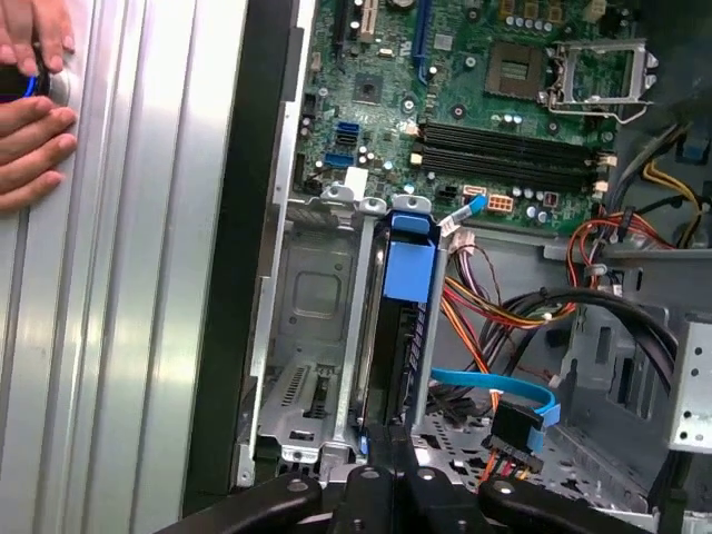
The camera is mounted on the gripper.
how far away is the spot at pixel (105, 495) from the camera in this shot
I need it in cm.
The spot at pixel (105, 495) sits about 36.8 centimetres away.

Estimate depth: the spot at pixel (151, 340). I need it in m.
Estimated at 0.362 metres.

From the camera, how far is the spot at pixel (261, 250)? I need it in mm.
The spot at pixel (261, 250) sits about 188 millimetres away.

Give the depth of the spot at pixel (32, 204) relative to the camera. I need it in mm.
Close to 346 millimetres.

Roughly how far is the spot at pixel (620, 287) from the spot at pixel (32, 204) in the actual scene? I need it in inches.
Around 17.7 inches, point to point.

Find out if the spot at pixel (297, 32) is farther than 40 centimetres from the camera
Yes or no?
No.

